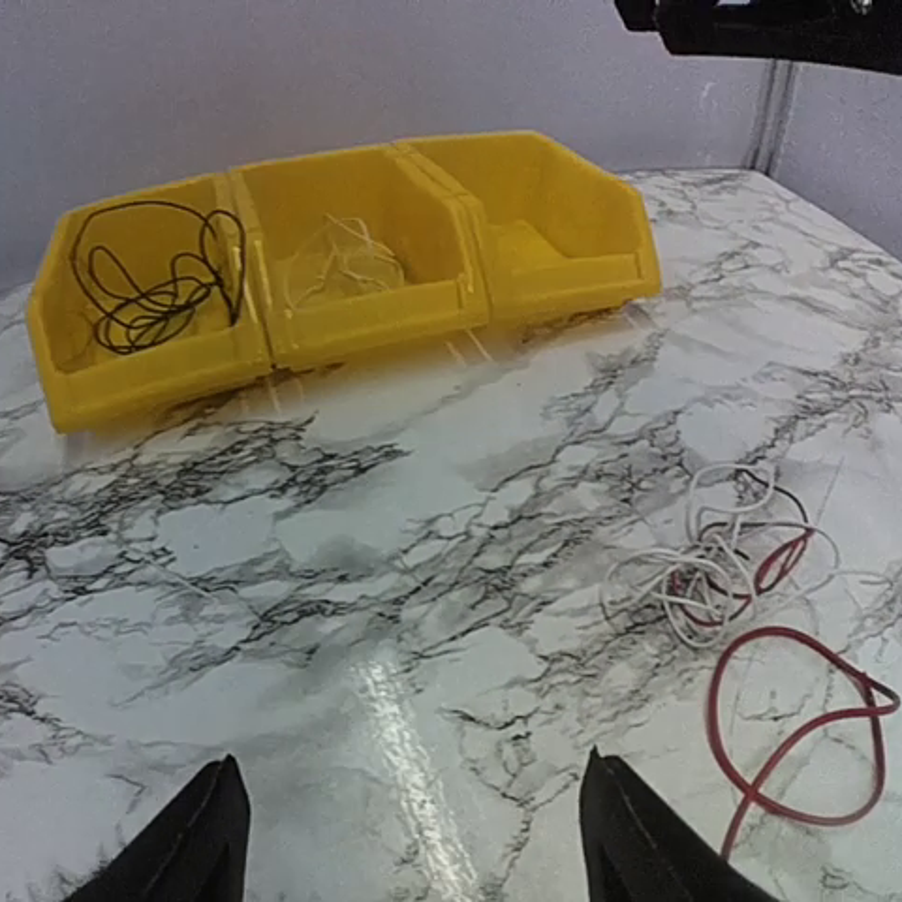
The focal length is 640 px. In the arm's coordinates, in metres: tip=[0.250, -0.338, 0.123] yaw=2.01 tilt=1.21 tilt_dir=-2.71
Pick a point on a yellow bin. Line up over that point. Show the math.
Yellow bin: pixel (560, 226)
Where the gripper would land: (416, 878)
Offset right in the image ≈ 0.113 m
Offset up in the image ≈ 0.408 m
Image right, in the arm's axes = (cos(yaw), sin(yaw)) = (cos(2.01), sin(2.01)) = (-0.425, 0.905)
Image up, in the arm's axes = (-sin(yaw), cos(yaw)) = (-0.905, -0.425)
Move = offset right · image right + offset up · image up = 0.113 · (-0.425, 0.905) + 0.408 · (-0.905, -0.425) = (-0.417, -0.071) m
Goal = tip + move = (0.250, -0.338) + (-0.417, -0.071) = (-0.167, -0.409) m
Distance to move = √((-0.417)² + (-0.071)²) = 0.423 m
Lined up before moving (within 0.02 m)? 0.423 ≥ 0.02, so no
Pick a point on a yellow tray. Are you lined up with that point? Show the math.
Yellow tray: pixel (286, 198)
Where the gripper would land: (416, 878)
Offset right in the image ≈ -0.085 m
Offset up in the image ≈ 0.399 m
Image right, in the arm's axes = (cos(yaw), sin(yaw)) = (cos(2.01), sin(2.01)) = (-0.425, 0.905)
Image up, in the arm's axes = (-sin(yaw), cos(yaw)) = (-0.905, -0.425)
Move = offset right · image right + offset up · image up = -0.085 · (-0.425, 0.905) + 0.399 · (-0.905, -0.425) = (-0.325, -0.246) m
Goal = tip + move = (0.250, -0.338) + (-0.325, -0.246) = (-0.075, -0.584) m
Distance to move = √((-0.325)² + (-0.246)²) = 0.408 m
Lined up (within 0.02 m)? 0.408 ≥ 0.02, so no
